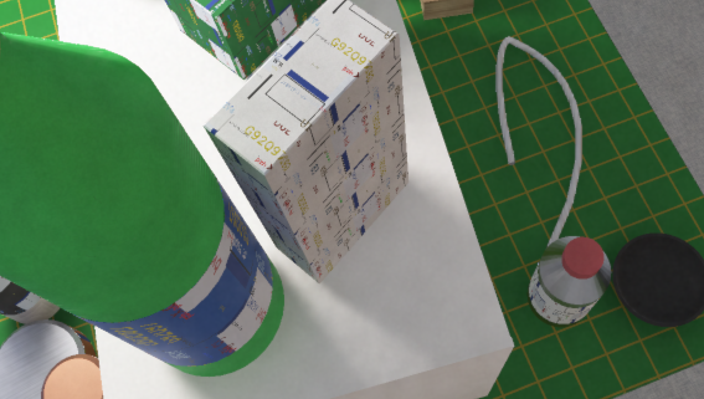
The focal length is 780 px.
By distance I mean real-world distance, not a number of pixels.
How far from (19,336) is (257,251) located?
1.294 feet

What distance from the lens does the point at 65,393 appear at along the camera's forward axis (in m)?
0.589

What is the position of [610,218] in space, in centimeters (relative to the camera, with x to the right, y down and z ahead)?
(24.5, 1.8, 73.6)

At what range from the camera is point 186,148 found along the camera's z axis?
11.66 inches

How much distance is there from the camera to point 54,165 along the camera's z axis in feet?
0.789

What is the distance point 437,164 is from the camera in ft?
1.686

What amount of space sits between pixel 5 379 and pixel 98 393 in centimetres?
16.2

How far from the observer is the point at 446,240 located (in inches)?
19.49

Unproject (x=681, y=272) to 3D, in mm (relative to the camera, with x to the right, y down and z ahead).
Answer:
(300, 67, 707)

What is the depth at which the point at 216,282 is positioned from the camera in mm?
356

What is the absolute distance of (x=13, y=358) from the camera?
2.314ft

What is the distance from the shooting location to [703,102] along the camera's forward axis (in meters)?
1.646

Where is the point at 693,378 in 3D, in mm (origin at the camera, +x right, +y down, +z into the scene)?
(636, 332, 1453)

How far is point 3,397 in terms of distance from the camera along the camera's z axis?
69.4 cm

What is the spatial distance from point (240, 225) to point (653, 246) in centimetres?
47.1
